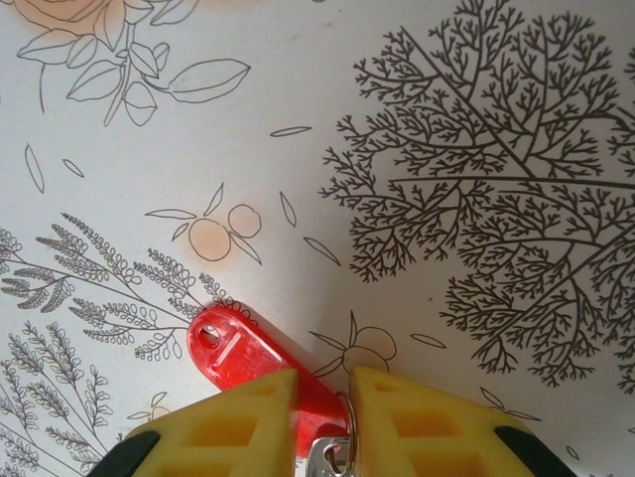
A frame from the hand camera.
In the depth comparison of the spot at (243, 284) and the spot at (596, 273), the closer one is the spot at (596, 273).
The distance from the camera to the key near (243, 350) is 10 cm.
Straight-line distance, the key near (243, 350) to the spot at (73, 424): 8 cm.
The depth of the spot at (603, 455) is 8 cm.
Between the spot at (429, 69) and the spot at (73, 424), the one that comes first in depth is the spot at (429, 69).
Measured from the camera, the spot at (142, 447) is 6 cm away.
